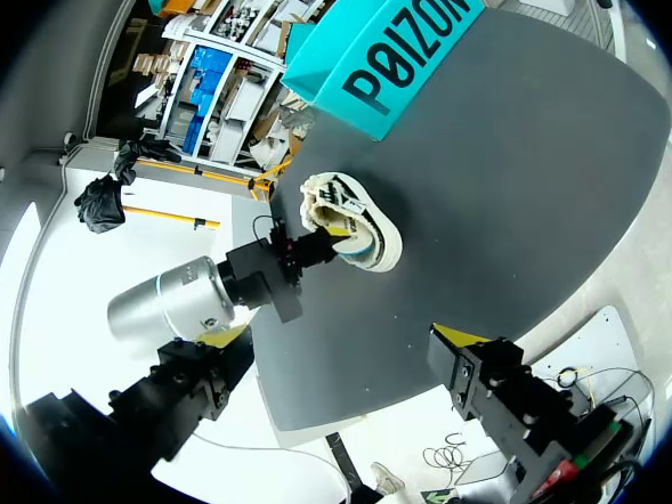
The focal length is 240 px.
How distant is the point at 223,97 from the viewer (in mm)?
1771

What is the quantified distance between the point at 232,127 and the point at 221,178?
522 millimetres

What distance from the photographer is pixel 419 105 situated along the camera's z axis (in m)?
0.34

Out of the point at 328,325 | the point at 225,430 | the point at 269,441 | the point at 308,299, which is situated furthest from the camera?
the point at 269,441

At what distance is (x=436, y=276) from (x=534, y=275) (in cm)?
13.4

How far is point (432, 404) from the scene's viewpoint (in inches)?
37.87

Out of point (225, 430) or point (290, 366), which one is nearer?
point (290, 366)

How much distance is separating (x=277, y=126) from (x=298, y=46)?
0.99 metres

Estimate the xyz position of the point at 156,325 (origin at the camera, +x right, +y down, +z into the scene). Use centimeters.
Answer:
(-22.1, 9.2, 22.6)

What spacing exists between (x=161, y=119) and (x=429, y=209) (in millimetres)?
2668

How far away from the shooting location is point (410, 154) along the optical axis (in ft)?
1.16

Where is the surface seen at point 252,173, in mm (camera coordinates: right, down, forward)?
(-918, -850, 2430)

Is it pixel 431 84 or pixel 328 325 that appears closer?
pixel 431 84

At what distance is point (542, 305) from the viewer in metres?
0.19

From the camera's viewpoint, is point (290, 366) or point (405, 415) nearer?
point (290, 366)

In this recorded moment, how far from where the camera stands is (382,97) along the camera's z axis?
0.34 metres

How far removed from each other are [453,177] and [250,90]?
213.9 cm

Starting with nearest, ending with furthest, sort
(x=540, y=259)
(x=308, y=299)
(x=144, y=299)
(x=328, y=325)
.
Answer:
(x=540, y=259)
(x=144, y=299)
(x=328, y=325)
(x=308, y=299)

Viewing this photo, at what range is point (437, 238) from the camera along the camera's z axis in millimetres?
306

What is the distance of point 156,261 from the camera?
1530 mm

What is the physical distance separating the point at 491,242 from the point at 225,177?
7.522 ft

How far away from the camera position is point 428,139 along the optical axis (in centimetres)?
32.6

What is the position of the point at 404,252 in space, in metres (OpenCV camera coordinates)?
(0.102, 0.001, 0.348)
